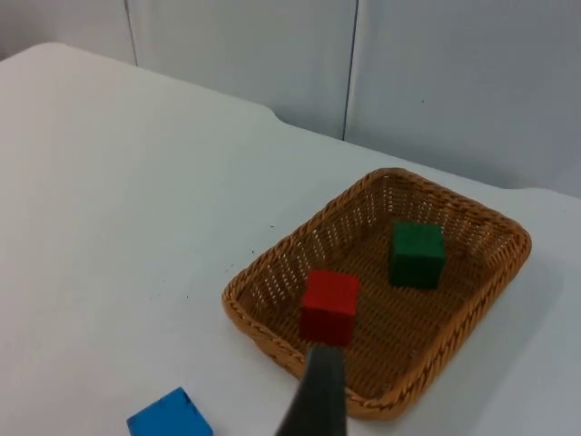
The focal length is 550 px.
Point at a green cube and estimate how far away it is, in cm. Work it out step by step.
Pixel: (418, 258)
Edge pixels: (415, 287), (419, 223)
Span in pixels = sqrt((419 - 415)^2 + (287 - 223)^2) = 64 px
Actual span: about 6.7 cm
Distance from the camera = focal length * actual span / span in pixels = 550 * 6.7 / 64 = 57.6 cm
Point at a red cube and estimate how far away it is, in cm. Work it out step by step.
Pixel: (329, 299)
Edge pixels: (301, 304), (355, 311)
Span in pixels = sqrt((355 - 301)^2 + (311 - 304)^2) = 54 px
Actual span: about 4.9 cm
Distance from the camera = focal length * actual span / span in pixels = 550 * 4.9 / 54 = 49.9 cm
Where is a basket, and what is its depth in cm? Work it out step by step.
Pixel: (410, 331)
Edge pixels: (305, 222), (461, 343)
Span in pixels = sqrt((461 - 305)^2 + (343 - 222)^2) = 197 px
Actual span: about 19.7 cm
Distance from the camera = focal length * actual span / span in pixels = 550 * 19.7 / 197 = 55.0 cm
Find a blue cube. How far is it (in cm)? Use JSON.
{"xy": [172, 417], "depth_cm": 43.4}
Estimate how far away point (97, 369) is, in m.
0.523
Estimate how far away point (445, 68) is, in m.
0.713
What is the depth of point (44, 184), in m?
0.727
